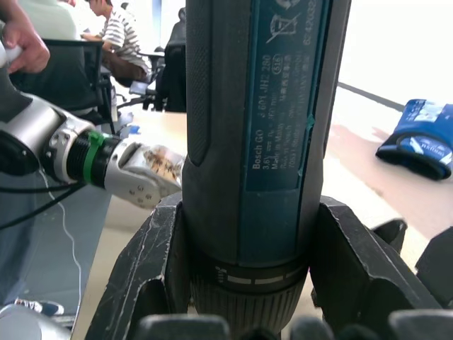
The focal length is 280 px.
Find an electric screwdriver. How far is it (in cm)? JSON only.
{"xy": [263, 59], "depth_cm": 5.5}
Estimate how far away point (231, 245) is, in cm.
6.8
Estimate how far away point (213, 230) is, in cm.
6.8
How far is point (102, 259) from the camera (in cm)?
26.9
